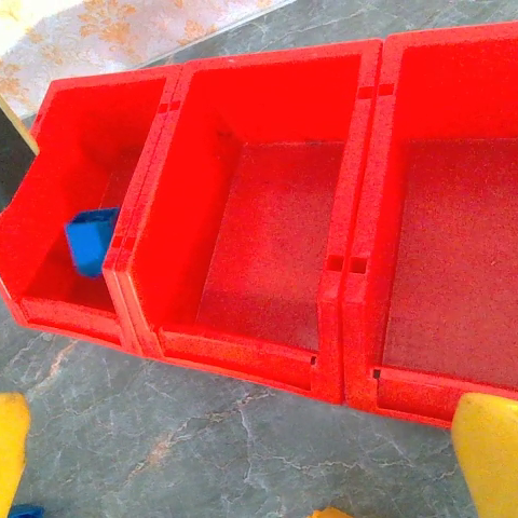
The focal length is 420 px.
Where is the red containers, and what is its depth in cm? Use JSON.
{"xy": [236, 362], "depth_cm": 22.5}
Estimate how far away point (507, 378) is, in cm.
20.6
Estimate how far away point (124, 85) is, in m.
0.29
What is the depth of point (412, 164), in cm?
26.1
